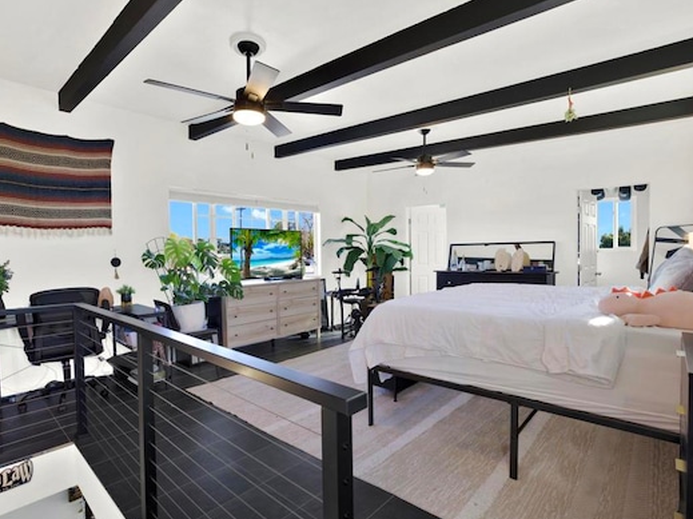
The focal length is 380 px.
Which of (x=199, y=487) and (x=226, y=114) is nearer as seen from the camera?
(x=199, y=487)

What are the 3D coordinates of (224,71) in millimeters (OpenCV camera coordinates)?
(-979, -1518, 3132)

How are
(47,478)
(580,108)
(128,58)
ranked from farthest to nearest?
(580,108) → (128,58) → (47,478)

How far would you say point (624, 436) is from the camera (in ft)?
7.94

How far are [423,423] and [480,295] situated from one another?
1.13 metres

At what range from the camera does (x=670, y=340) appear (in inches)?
68.5

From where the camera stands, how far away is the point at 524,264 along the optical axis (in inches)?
204

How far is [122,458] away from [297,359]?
90.8 inches

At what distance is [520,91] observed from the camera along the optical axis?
3421mm

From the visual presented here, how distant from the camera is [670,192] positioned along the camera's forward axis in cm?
436

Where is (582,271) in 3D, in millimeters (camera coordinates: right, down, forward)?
(3120, 165, 4953)

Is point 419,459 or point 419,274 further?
point 419,274

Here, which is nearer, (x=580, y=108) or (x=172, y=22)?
(x=172, y=22)

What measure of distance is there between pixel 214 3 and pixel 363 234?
474cm

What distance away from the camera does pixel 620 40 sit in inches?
106

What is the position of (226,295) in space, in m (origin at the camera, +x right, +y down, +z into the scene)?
(-1.35, 0.41, 4.29)

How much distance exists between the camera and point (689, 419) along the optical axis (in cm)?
104

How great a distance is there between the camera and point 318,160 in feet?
20.4

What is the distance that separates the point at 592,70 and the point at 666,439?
2.75 metres

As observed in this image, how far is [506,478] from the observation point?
201 centimetres

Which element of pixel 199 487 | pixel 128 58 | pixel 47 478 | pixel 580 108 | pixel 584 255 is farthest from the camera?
pixel 584 255

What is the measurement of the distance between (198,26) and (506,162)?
14.7 ft

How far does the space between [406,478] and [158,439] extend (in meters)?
1.63
